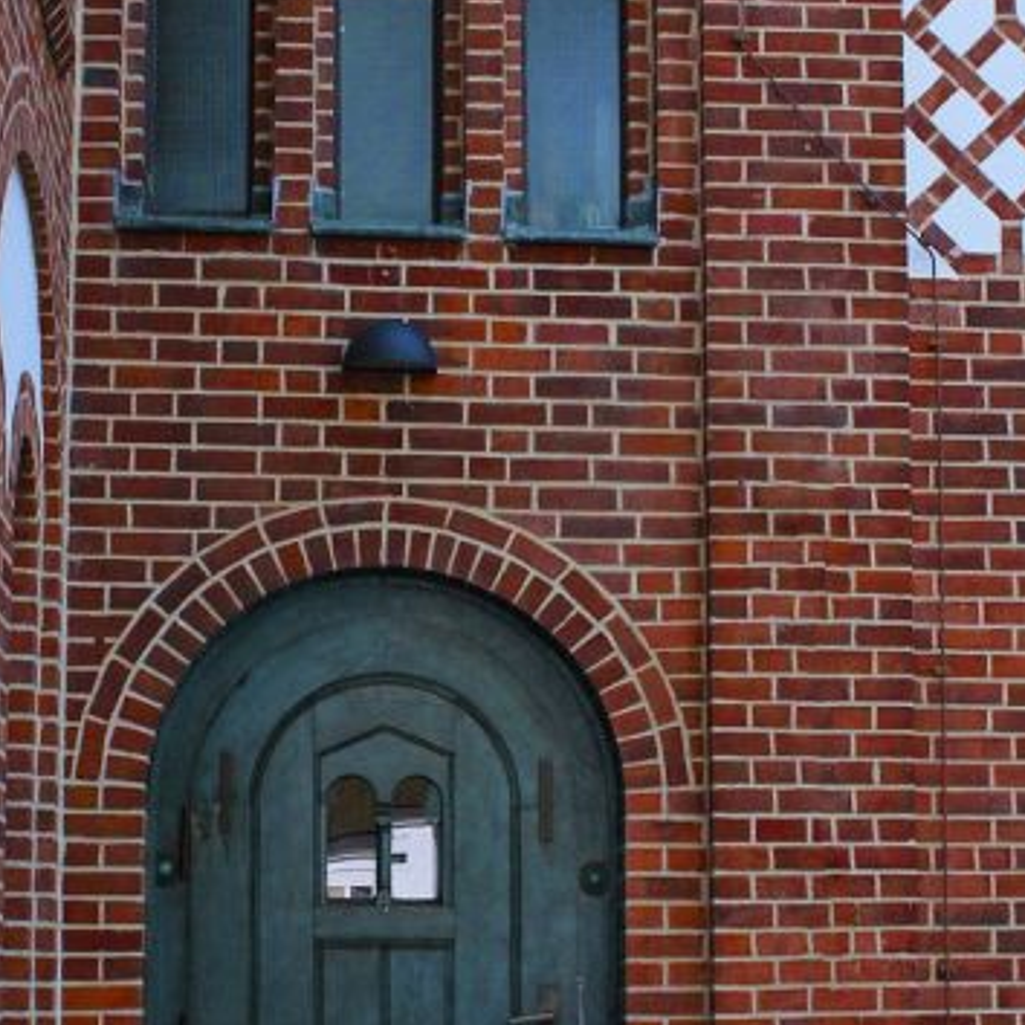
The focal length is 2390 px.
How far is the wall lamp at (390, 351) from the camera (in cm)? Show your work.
Edges: (343, 353), (437, 357)
True size ~ 27.9 cm
Size in pixels = sqrt((437 - 343)**2 + (357 - 353)**2) = 94 px
Distance = focal length * true size / size in pixels = 2390 * 27.9 / 94 = 709.4 cm
